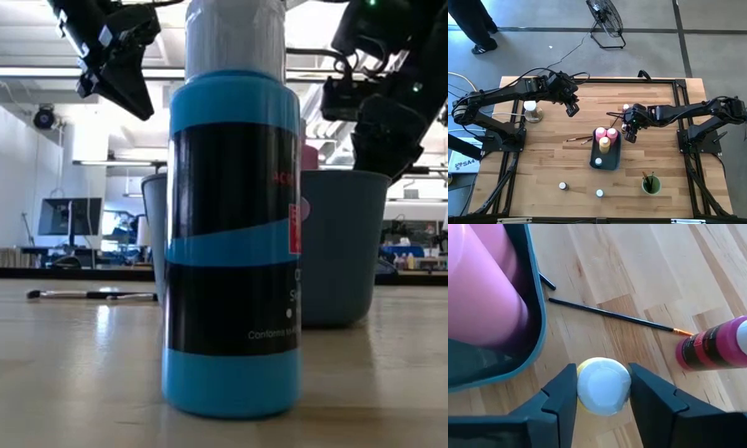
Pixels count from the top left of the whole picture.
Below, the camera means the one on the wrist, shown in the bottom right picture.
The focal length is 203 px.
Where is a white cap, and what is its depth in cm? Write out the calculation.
Position in the image: (604, 385)
Edges: (604, 357), (604, 415)
Span in the image = 415 − 357 = 58 px
Real span ≈ 2.7 cm
Depth = focal length × real span ÷ span in the image = 203 × 2.7 ÷ 58 = 9.5 cm
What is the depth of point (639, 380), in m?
0.09
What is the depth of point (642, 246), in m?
0.23
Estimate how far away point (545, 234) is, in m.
0.22
